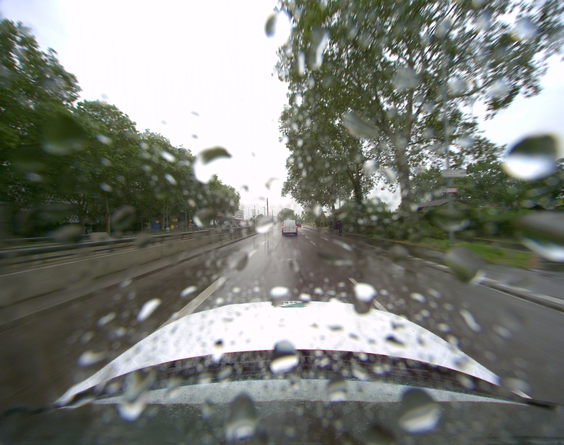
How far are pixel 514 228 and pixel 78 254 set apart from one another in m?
19.9

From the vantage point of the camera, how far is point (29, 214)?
95.5 feet

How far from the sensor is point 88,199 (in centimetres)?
2748

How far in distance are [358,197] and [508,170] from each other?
54578 millimetres

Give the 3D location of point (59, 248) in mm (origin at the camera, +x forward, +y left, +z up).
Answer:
(4621, 4952, -586)

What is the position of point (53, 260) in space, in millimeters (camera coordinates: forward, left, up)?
(4444, 4895, -817)

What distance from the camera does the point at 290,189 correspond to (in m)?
49.5

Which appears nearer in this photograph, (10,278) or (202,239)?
(10,278)

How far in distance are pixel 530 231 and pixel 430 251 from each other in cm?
639

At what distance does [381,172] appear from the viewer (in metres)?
27.5

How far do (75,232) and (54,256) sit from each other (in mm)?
667

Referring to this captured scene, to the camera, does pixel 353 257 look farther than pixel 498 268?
Yes

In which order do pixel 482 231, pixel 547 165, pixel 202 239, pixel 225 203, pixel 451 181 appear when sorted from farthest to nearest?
pixel 225 203 → pixel 451 181 → pixel 547 165 → pixel 482 231 → pixel 202 239

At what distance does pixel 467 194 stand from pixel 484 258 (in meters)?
58.6

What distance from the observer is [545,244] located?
30.7ft

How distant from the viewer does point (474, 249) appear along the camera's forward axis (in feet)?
27.1

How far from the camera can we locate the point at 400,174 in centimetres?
1460

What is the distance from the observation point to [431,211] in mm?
19565

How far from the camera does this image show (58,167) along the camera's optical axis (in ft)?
87.5

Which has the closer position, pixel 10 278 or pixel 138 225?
pixel 10 278

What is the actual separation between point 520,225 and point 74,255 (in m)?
19.9

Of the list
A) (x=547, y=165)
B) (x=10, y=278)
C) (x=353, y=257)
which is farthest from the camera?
(x=547, y=165)

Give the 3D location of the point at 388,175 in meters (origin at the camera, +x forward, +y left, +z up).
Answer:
(26.85, -13.04, 5.83)
